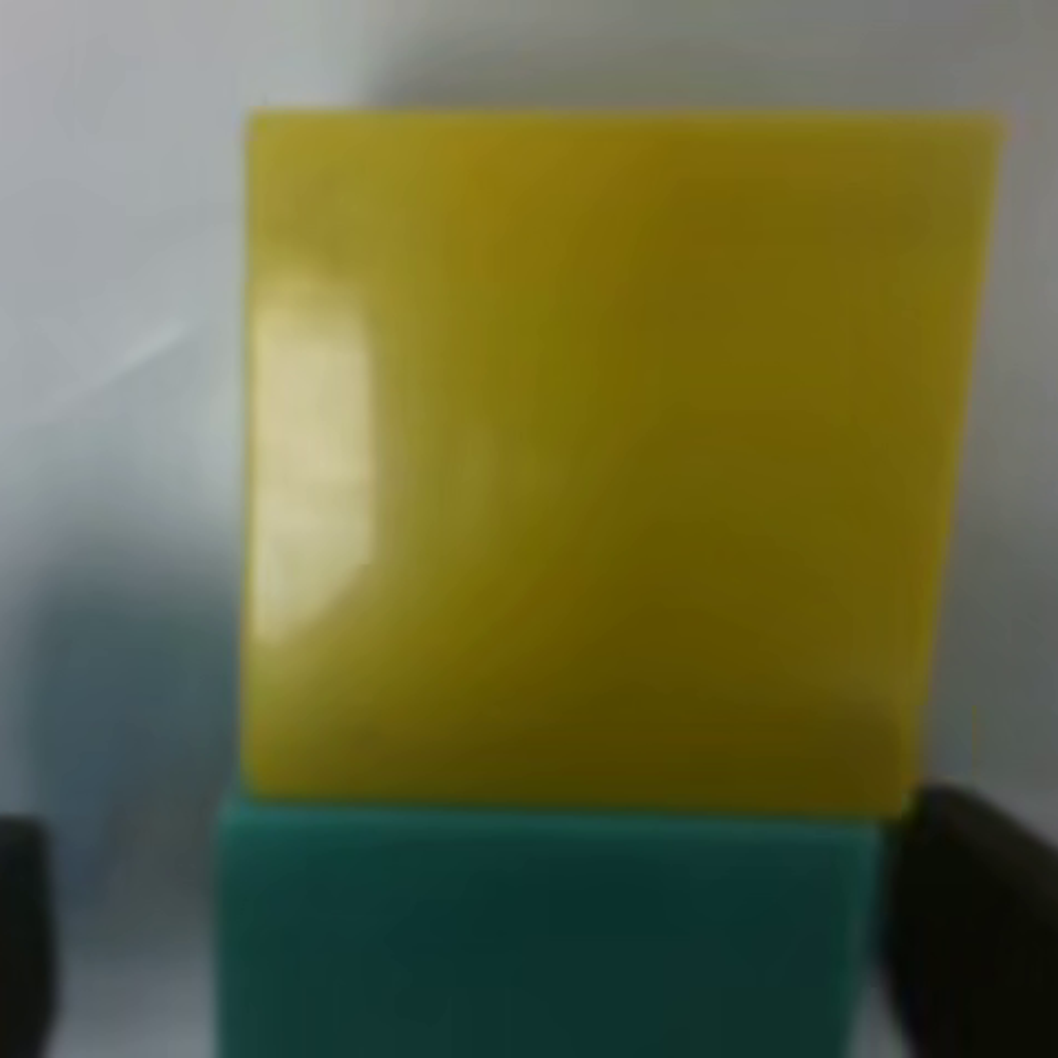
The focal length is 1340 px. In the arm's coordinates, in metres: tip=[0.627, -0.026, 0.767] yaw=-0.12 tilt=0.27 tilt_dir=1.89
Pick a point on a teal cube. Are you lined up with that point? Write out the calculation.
Teal cube: at (541, 926)
Spot straight below the gripper: (440, 865)
Gap right in the picture ≈ 0.009 m
Gap up in the picture ≈ 0.005 m (measured in the arm's xy plane; from this camera angle, the point appears below the landing spot)
Picture right, in the arm's axes = (cos(yaw), sin(yaw)) = (cos(-0.12), sin(-0.12)) = (0.993, -0.120)
Picture up, in the arm's axes = (-sin(yaw), cos(yaw)) = (0.120, 0.993)
Move = gap right × picture right + gap up × picture up = 0.009 × (0.993, -0.120) + 0.005 × (0.120, 0.993) = (0.010, 0.004) m
Goal = tip + move = (0.627, -0.026) + (0.010, 0.004) = (0.637, -0.022) m
Distance to move = √(0.010² + 0.004²) = 0.011 m
Lined up (within 0.02 m)? 0.011 < 0.02, so yes
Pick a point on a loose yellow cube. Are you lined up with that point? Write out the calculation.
Loose yellow cube: at (607, 463)
Spot straight below the gripper: (440, 865)
Gap right in the picture ≈ 0.012 m
Gap up in the picture ≈ 0.039 m
Picture right, in the arm's axes = (cos(yaw), sin(yaw)) = (cos(-0.12), sin(-0.12)) = (0.993, -0.120)
Picture up, in the arm's axes = (-sin(yaw), cos(yaw)) = (0.120, 0.993)
Move = gap right × picture right + gap up × picture up = 0.012 × (0.993, -0.120) + 0.039 × (0.120, 0.993) = (0.017, 0.037) m
Goal = tip + move = (0.627, -0.026) + (0.017, 0.037) = (0.644, 0.011) m
Distance to move = √(0.017² + 0.037²) = 0.041 m
Lined up (within 0.02 m)? 0.041 ≥ 0.02, so no
